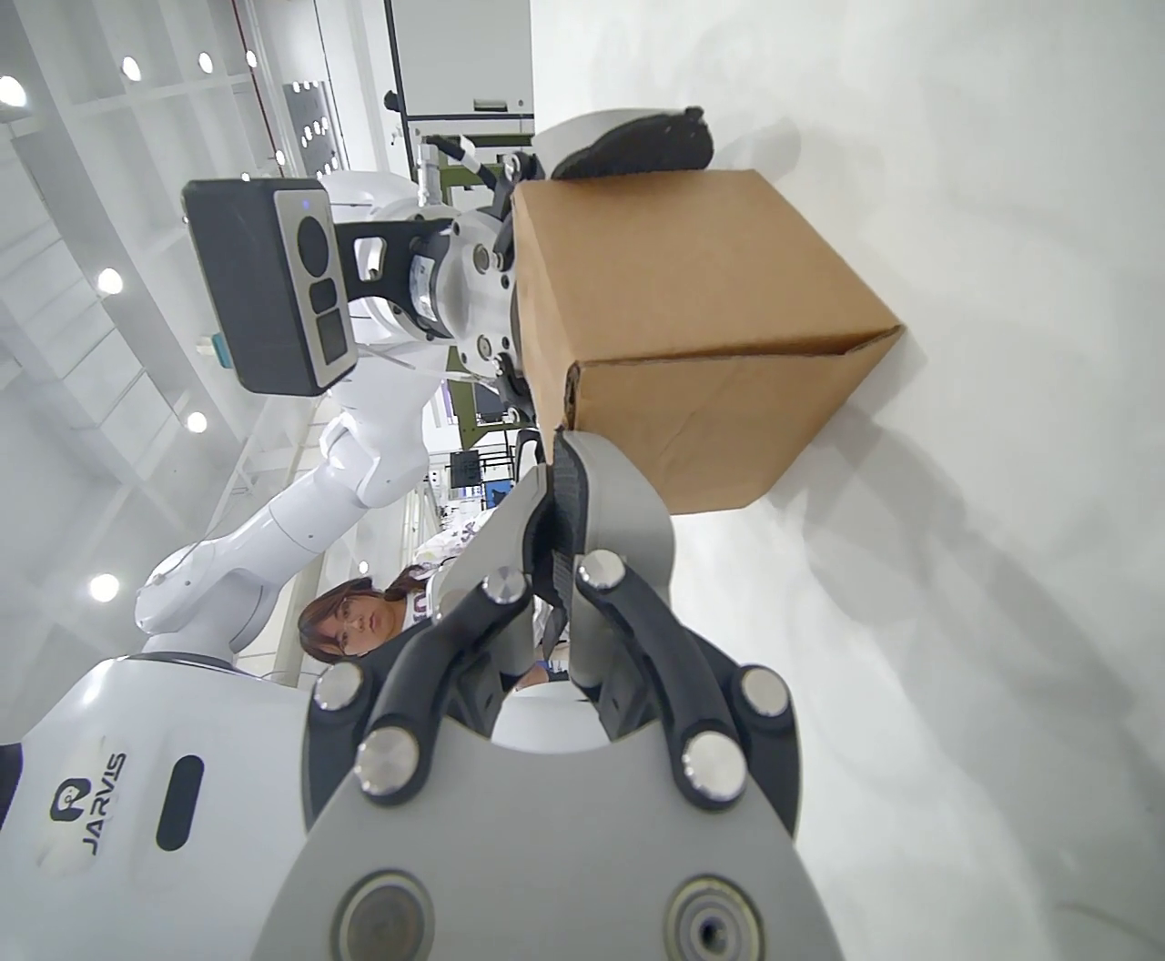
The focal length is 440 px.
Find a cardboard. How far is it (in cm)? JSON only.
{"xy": [689, 321], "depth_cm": 10.0}
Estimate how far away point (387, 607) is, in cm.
105.6
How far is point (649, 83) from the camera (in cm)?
20.8
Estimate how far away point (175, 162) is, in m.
3.90
